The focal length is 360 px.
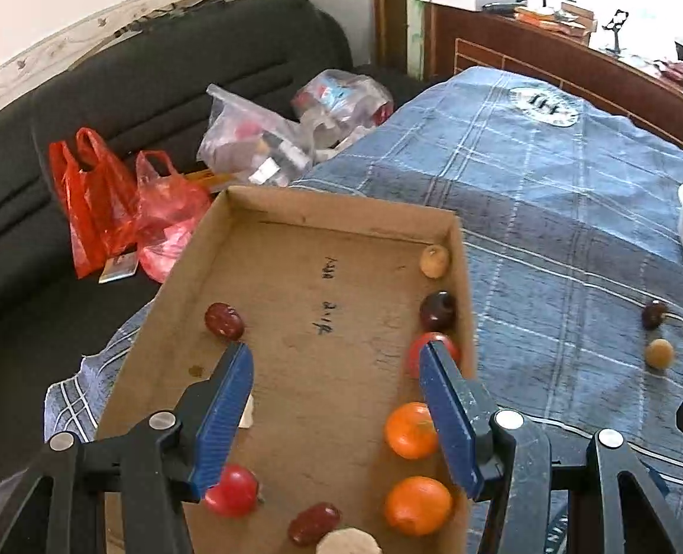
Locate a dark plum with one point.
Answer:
(437,310)

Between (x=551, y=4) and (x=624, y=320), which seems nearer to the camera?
(x=624, y=320)

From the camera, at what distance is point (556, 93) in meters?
0.515

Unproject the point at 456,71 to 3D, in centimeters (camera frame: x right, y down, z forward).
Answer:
(37.9, -66.0, 100.6)

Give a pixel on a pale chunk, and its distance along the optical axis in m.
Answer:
(346, 552), 0.141 m

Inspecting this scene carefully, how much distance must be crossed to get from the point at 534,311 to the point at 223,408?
25.9 centimetres

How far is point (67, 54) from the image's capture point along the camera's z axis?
2.371 ft

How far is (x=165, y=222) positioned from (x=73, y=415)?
0.526 meters

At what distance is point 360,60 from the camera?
133.1 centimetres

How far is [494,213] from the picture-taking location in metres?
0.326

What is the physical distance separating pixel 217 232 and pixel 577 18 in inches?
42.39

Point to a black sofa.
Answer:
[28, 150]

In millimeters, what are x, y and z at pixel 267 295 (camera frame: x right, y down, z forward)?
(-56, 14, 275)

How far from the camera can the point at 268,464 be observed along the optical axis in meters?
0.196

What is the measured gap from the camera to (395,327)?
0.260 meters

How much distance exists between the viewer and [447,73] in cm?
104.5

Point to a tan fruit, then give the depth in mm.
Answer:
(434, 261), 281 mm

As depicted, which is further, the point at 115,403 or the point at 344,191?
the point at 344,191

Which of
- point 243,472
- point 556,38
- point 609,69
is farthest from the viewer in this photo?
point 556,38

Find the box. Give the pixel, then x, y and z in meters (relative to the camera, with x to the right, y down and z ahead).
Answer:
(329, 221), at (-0.011, -0.049, 0.316)

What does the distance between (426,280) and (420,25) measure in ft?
4.371

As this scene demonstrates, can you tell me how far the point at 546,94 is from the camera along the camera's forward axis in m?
0.509
